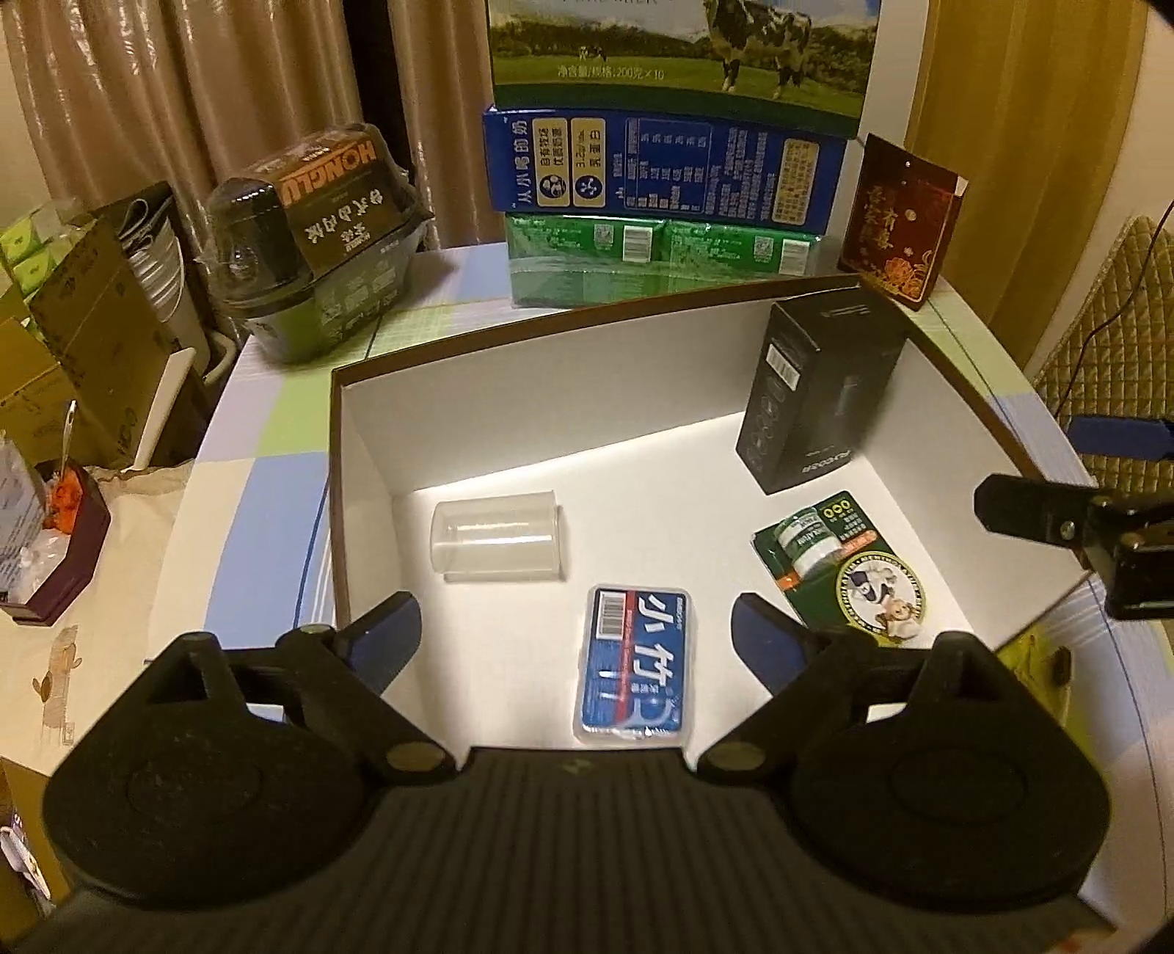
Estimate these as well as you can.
> How far is the black carton from where the picture was taken? No need to be exact. Spell it out.
Eleven inches.
> Width of the blue flat case please. No need to be exact. Spell it out.
Two inches.
> Figure out whether the wrapped black bowl pack or the small bottle is nearer the camera.
The small bottle.
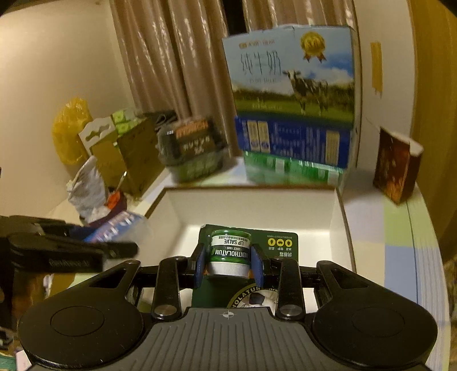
> How far is the lip salve jar from where the picture was taken? No need to be exact. Spell it out.
Five inches.
> Width of the lip salve jar please. No need to be exact. Spell it out.
One inch.
